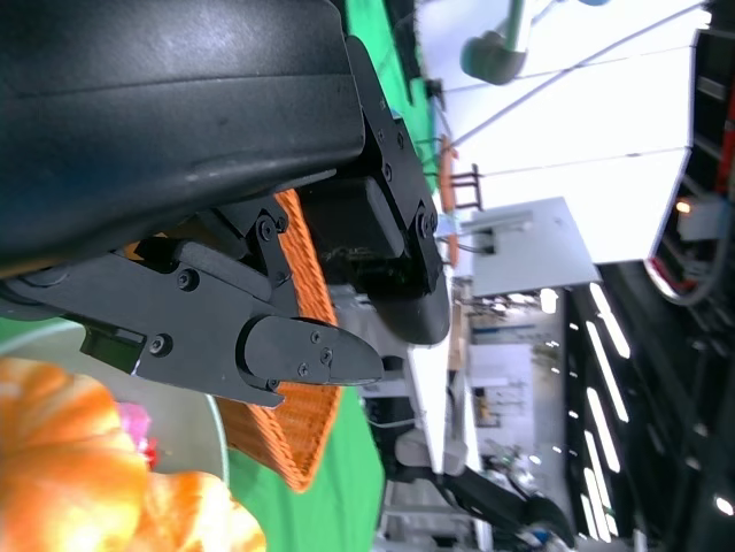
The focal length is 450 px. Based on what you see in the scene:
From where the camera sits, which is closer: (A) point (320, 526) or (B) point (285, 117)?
(B) point (285, 117)

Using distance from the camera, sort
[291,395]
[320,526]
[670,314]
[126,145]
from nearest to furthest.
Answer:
1. [126,145]
2. [291,395]
3. [320,526]
4. [670,314]

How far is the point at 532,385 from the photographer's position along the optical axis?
494.8 cm

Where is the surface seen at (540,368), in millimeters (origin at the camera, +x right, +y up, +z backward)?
(1807, -1003, -4876)

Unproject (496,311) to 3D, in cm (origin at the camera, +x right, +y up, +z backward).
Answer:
(131.2, -37.0, -482.9)

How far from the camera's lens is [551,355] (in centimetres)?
481.5

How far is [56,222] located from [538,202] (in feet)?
5.407

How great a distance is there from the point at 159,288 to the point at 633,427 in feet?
19.154

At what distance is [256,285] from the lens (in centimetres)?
10.2

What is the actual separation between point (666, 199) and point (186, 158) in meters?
2.248

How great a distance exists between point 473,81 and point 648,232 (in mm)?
1073

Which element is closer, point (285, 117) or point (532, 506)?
point (285, 117)

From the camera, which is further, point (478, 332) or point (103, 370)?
point (478, 332)

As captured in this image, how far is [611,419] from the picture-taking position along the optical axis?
16.090 ft

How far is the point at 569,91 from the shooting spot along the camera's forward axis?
5.662ft

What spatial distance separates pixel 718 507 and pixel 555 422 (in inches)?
61.54

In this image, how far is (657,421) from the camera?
470.8cm

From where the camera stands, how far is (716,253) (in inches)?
142.42

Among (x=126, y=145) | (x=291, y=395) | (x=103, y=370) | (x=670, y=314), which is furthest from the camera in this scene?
(x=670, y=314)

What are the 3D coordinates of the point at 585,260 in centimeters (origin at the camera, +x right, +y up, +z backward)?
(61.2, 4.7, -129.8)

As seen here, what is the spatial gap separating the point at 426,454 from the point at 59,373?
1.668 meters

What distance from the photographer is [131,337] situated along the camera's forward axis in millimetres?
77

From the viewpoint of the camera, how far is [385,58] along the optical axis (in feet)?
2.925
